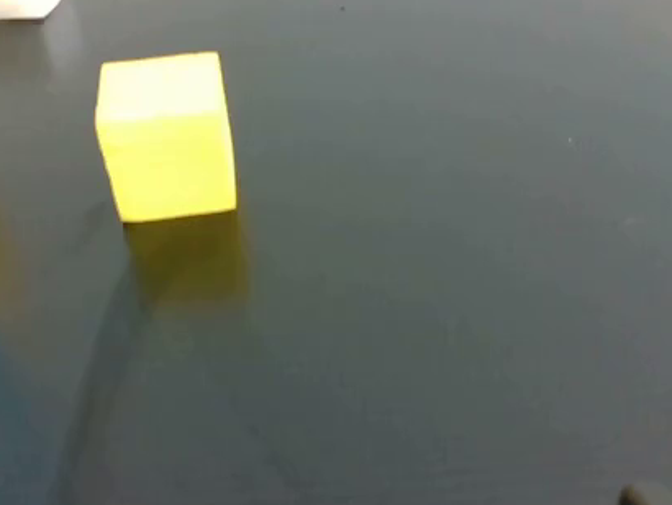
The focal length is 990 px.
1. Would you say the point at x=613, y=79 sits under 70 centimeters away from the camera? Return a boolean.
true
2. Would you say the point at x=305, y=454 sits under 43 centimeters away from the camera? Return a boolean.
true
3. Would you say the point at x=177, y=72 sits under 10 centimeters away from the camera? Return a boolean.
false
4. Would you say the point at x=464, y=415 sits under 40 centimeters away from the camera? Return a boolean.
true
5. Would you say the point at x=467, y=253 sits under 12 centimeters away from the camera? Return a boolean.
false
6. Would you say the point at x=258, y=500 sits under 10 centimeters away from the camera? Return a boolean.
false
